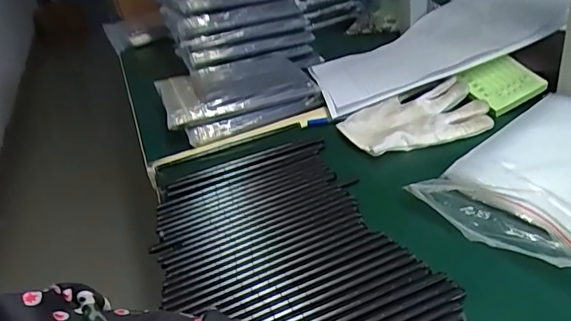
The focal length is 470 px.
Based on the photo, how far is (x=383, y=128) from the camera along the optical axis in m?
0.521

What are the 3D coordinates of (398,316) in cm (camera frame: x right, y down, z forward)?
(7.6, 10.5, 31.7)

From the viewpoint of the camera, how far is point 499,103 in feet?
1.760

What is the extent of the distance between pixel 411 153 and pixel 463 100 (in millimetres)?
119

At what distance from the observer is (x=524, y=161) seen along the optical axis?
405 millimetres

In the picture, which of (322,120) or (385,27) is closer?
(322,120)

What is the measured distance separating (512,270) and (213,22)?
1.777ft

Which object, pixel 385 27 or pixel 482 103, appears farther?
pixel 385 27

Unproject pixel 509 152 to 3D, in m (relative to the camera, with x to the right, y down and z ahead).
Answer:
(0.198, -0.007, 0.419)

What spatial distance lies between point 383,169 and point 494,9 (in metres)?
0.356

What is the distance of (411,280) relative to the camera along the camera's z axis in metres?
0.342

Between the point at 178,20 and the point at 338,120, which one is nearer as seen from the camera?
the point at 338,120

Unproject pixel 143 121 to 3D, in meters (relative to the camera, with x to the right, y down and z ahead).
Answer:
(-0.213, -0.059, 0.706)

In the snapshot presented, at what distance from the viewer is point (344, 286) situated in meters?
0.349

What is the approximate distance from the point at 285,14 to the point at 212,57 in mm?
134

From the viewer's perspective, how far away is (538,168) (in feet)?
1.307

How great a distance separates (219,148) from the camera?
0.563 meters

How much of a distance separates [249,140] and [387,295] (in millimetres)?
287

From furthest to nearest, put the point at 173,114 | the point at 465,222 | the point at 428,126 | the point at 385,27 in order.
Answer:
the point at 385,27
the point at 173,114
the point at 428,126
the point at 465,222

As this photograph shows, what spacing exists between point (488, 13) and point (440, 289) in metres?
0.494

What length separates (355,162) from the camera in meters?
0.491

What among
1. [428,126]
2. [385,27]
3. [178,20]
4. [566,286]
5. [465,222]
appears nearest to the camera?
[566,286]

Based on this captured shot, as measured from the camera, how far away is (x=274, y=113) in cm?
59.7
